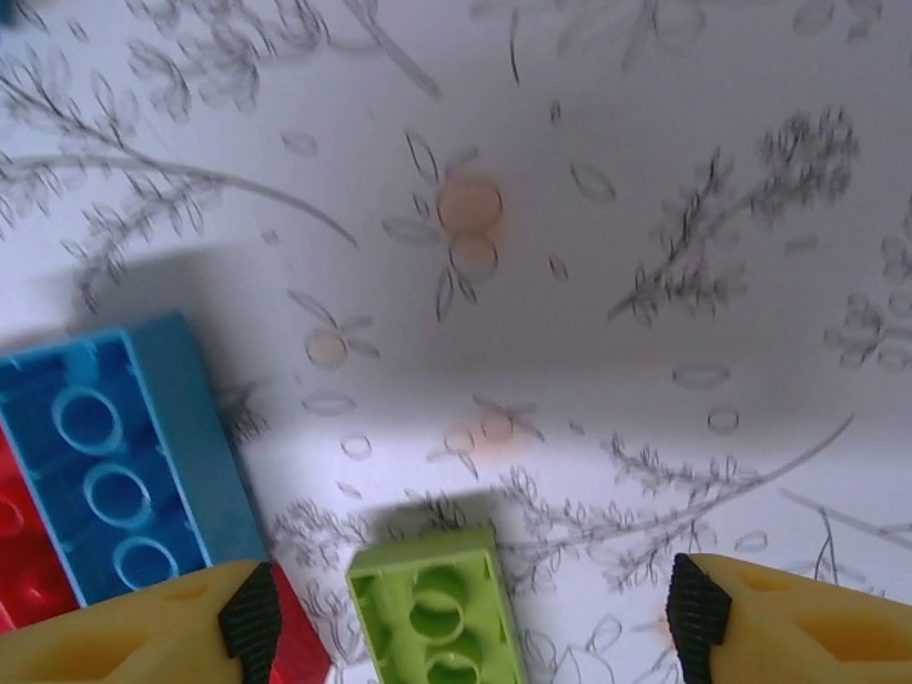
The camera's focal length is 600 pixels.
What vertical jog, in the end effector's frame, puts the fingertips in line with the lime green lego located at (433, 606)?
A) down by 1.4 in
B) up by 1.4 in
A) down by 1.4 in

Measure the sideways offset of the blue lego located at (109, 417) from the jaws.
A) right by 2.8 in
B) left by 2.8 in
B) left by 2.8 in

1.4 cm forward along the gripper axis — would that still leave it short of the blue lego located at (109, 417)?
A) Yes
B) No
A) Yes

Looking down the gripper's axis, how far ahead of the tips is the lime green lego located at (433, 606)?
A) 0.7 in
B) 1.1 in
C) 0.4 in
B) 1.1 in

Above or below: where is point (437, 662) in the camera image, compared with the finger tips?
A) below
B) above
A) below

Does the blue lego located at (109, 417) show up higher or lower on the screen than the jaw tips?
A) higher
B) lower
A) higher

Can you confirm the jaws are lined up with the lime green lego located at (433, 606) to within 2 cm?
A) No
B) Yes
A) No

